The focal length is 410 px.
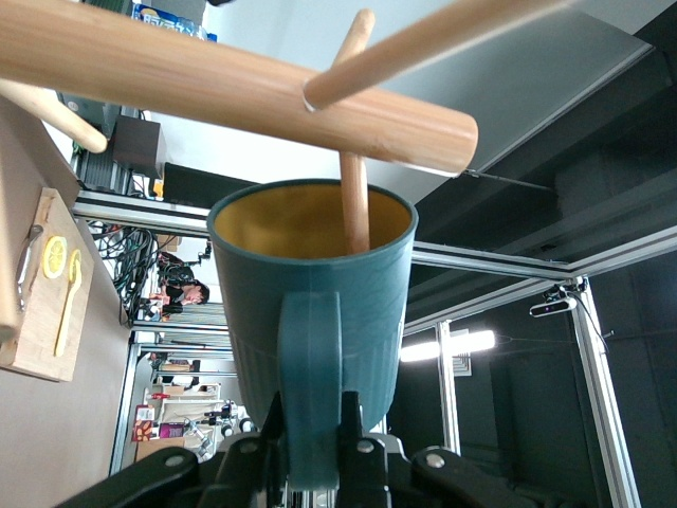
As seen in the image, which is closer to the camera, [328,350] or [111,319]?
[328,350]

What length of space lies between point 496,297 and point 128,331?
4.750ft

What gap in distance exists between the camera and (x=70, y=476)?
95.8 cm

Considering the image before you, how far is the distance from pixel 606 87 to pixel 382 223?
150.24 inches

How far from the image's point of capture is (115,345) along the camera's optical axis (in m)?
1.389

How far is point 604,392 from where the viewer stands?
982 millimetres

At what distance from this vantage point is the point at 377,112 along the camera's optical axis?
0.453 feet

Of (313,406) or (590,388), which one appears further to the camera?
(590,388)

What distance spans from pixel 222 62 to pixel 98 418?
4.707ft

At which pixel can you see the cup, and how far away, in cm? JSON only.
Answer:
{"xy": [313, 318], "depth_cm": 11.4}

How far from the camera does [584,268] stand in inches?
41.74

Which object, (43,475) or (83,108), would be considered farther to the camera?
(43,475)

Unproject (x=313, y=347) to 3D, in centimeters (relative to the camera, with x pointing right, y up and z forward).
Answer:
(-0.7, -2.4, 10.9)

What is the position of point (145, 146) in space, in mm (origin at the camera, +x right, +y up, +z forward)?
(-353, 201, 732)

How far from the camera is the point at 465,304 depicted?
1.496 metres

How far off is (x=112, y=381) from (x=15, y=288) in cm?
110.3

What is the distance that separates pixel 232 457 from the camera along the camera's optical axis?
11.1cm

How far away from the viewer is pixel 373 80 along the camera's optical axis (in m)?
0.112

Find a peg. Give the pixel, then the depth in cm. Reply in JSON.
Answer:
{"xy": [355, 210], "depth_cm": 15.1}
